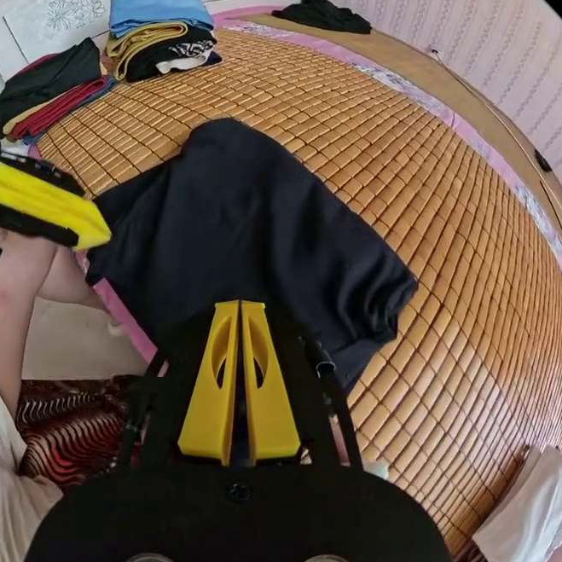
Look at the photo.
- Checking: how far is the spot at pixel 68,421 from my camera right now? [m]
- Somewhere near 0.219m.
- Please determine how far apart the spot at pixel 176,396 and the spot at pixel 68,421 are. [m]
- 0.358m
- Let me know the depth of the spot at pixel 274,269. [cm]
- The camera is 26.3cm from the spot at pixel 274,269.
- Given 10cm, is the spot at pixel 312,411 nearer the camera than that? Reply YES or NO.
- YES
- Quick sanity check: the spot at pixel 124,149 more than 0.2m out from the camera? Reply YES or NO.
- YES
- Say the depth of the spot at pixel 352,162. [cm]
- The camera is 35.0cm from the spot at pixel 352,162.
